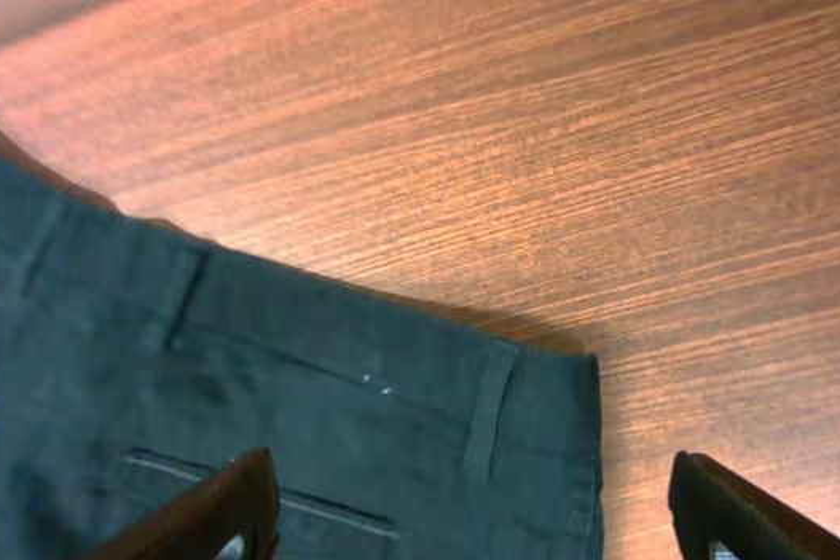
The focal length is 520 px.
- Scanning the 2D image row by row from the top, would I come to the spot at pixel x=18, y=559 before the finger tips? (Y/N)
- N
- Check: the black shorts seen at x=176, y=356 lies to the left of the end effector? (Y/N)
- Y
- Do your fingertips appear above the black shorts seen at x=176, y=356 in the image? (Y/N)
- N
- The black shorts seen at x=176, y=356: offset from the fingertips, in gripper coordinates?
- 5.6 inches left, 2.2 inches down, 5.0 inches forward
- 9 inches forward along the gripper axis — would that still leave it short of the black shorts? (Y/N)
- N
